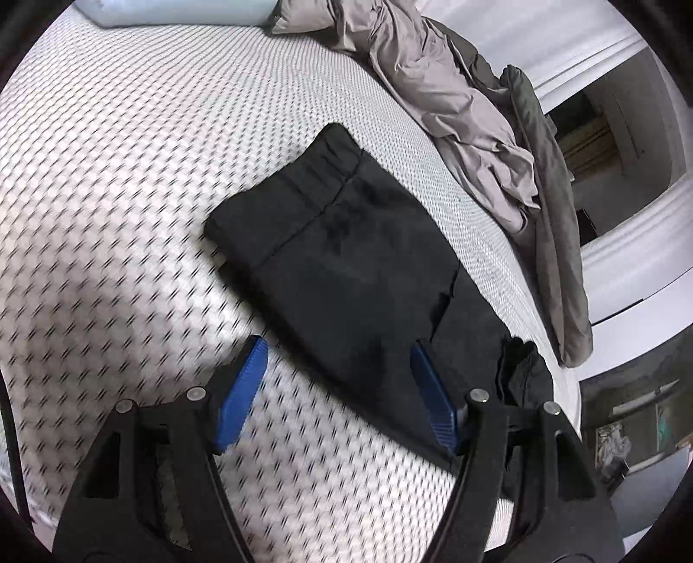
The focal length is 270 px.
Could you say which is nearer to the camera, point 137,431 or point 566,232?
point 137,431

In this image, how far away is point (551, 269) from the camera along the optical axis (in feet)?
2.052

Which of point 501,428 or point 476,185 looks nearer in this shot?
point 501,428

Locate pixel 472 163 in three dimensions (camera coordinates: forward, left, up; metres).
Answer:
(0.597, -0.347, 0.299)

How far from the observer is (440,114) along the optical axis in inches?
22.12

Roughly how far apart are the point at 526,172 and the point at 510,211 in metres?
0.130

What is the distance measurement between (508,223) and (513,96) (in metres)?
0.516

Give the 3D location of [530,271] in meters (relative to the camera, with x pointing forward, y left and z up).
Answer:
(0.738, -0.639, 0.023)

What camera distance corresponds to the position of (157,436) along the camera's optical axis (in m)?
0.054

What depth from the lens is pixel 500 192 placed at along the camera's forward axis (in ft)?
2.051

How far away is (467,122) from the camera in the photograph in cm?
55.5

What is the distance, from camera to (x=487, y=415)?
0.208 feet

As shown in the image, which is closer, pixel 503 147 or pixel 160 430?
pixel 160 430

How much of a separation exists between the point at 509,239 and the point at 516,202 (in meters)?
0.132

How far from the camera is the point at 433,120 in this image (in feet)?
1.884

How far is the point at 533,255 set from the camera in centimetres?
70.3

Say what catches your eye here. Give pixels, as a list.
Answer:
- ribbed elastic waistband (321,173)

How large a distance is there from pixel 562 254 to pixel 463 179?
1.264 feet
